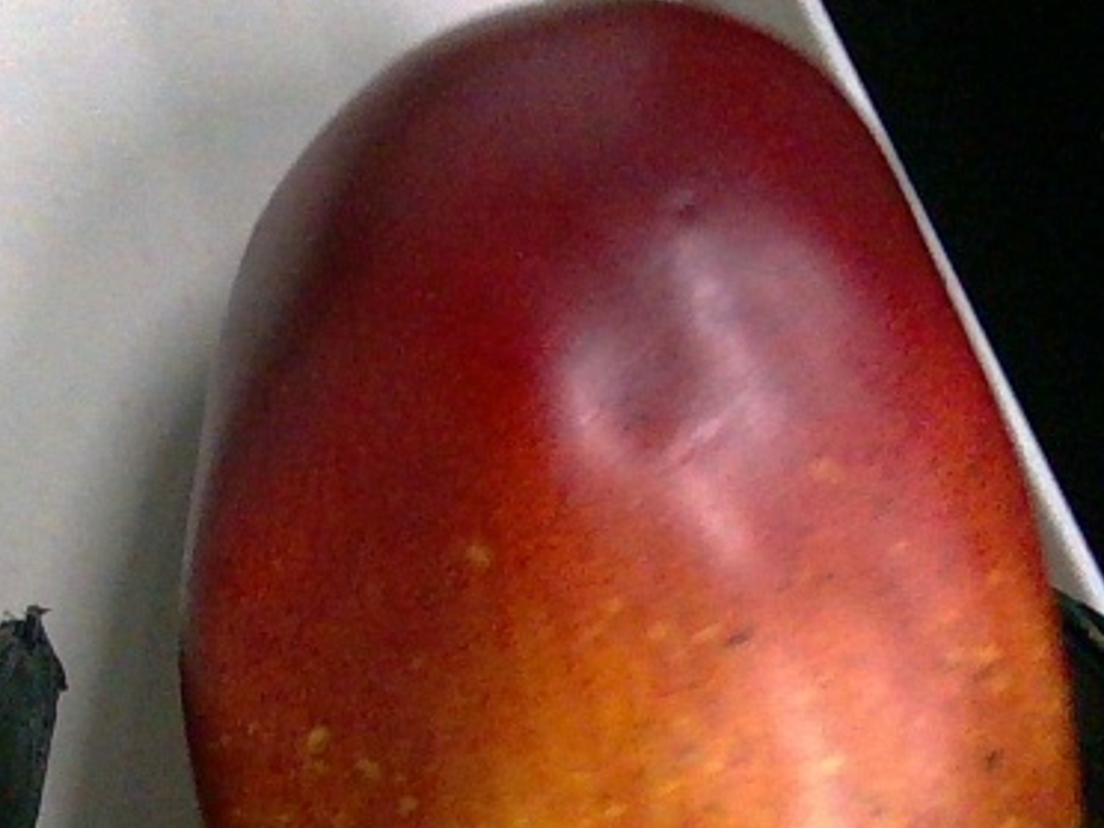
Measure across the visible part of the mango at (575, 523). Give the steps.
True span ≈ 5.3 cm
Opposite edges: (203, 523), (1034, 523)
Span in the image = 1034 - 203 = 831 px
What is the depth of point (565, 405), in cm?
6.9
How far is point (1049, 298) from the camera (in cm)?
12.3
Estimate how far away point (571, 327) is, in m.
0.071
